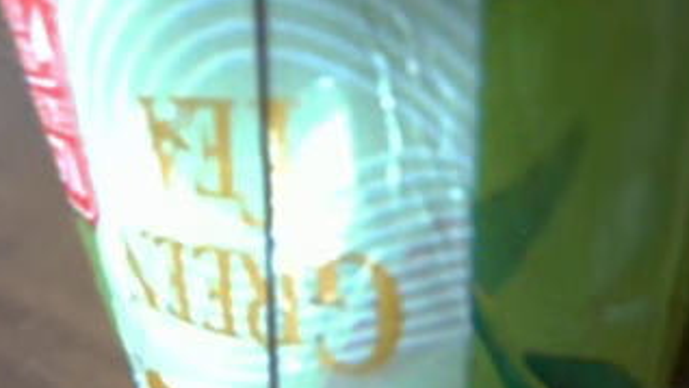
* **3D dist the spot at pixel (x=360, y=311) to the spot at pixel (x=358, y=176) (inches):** 0.4
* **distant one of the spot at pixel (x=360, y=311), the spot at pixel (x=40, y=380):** spot at pixel (x=40, y=380)
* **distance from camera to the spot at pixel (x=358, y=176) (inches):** 2.0
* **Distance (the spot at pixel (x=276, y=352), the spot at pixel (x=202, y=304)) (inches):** 0.3
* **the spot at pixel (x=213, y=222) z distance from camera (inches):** 2.1
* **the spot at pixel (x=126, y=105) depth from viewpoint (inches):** 2.2
